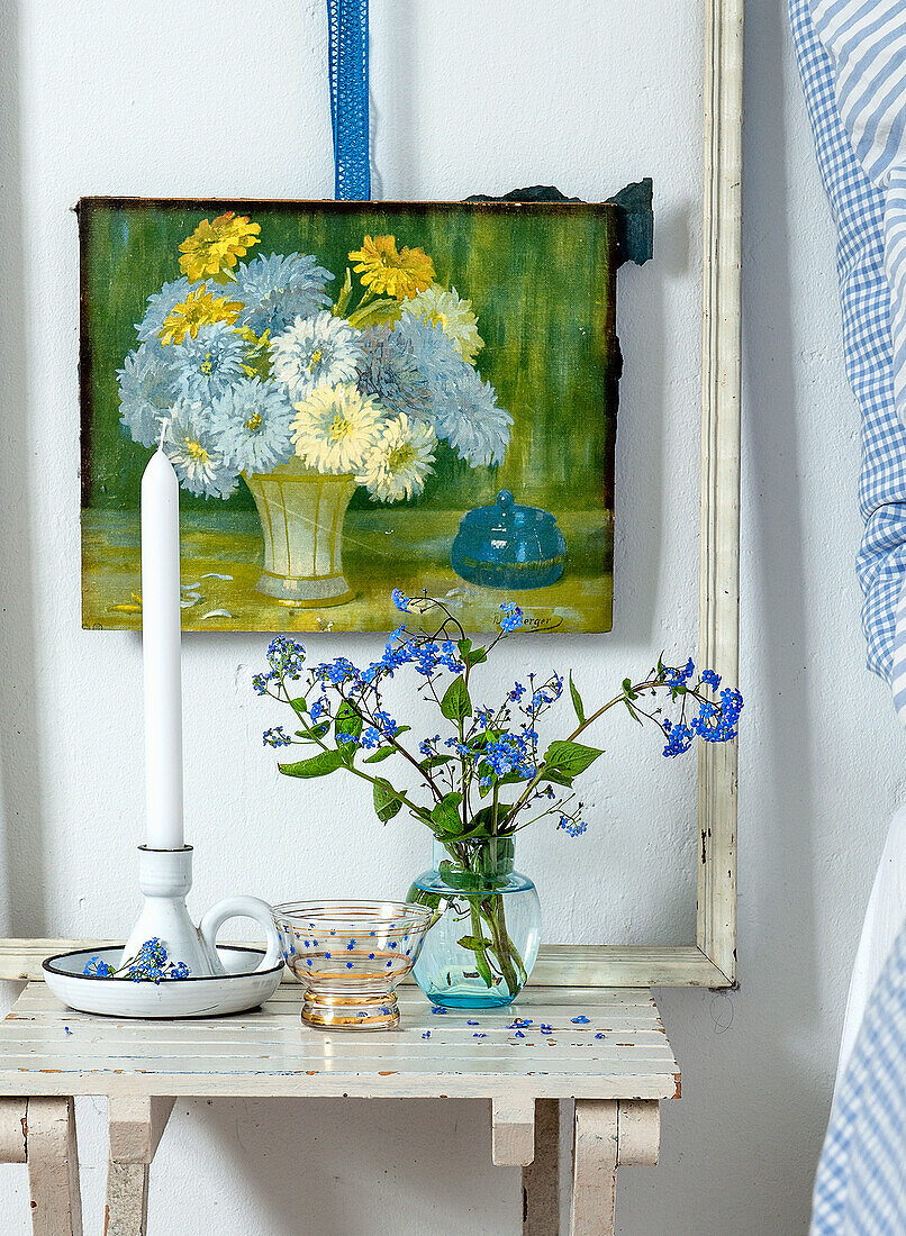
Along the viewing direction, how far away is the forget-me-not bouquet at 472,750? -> The camera is 1.035 m from the forget-me-not bouquet at 472,750.
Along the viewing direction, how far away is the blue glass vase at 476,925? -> The camera is 1.029 m from the blue glass vase at 476,925.
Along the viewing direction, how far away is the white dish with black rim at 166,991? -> The camera is 1.000 m from the white dish with black rim at 166,991.
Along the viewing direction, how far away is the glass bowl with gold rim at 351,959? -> The camera is 0.999 m from the glass bowl with gold rim at 351,959.
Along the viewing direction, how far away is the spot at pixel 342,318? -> The camera is 1.132 m from the spot at pixel 342,318.
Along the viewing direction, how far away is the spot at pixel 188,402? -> The camera is 1.133 m from the spot at pixel 188,402.
